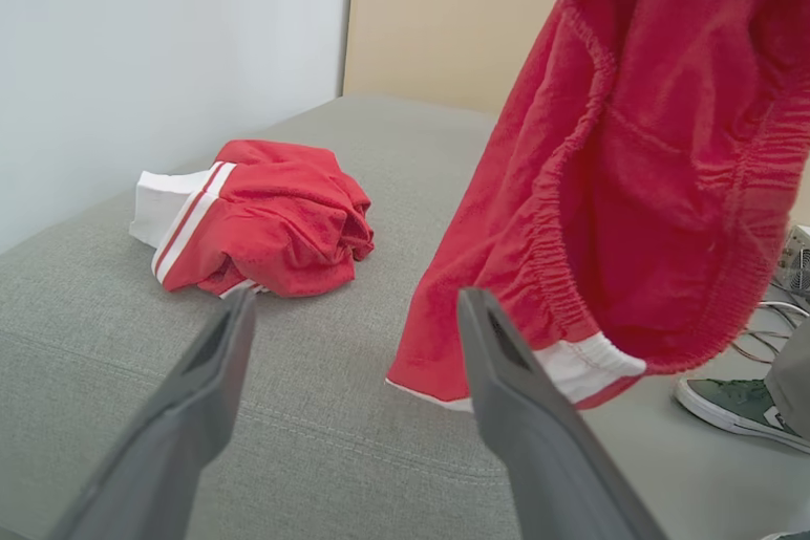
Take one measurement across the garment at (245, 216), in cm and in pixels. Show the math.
True size ~ 17.9 cm
Edge pixels: (137, 215), (365, 219)
Apparent size = sqrt((365 - 137)**2 + (219 - 215)**2) = 228 px
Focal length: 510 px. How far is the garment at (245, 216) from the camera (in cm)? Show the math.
Distance = focal length * true size / apparent size = 510 * 17.9 / 228 = 40.0 cm
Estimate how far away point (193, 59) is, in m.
0.818
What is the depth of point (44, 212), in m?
0.633
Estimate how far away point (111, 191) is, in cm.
73.2
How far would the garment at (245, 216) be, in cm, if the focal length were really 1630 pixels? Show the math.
Distance = focal length * true size / apparent size = 1630 * 17.9 / 228 = 128.0 cm
